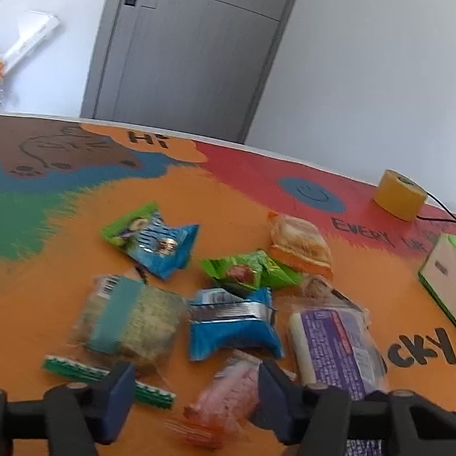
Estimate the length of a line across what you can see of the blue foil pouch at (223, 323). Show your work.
Physical size: about 4.8 cm
Edges: (189, 325), (274, 322)
Size in pixels = sqrt((274 - 189)^2 + (325 - 322)^2) = 85 px
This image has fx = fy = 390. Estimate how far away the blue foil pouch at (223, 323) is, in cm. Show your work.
Distance = focal length * physical size / size in pixels = 390 * 4.8 / 85 = 22.0 cm
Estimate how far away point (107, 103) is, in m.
1.717
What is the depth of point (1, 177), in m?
0.306
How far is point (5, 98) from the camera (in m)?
1.553
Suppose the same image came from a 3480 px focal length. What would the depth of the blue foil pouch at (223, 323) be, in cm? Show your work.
Distance = focal length * physical size / size in pixels = 3480 * 4.8 / 85 = 196.5 cm
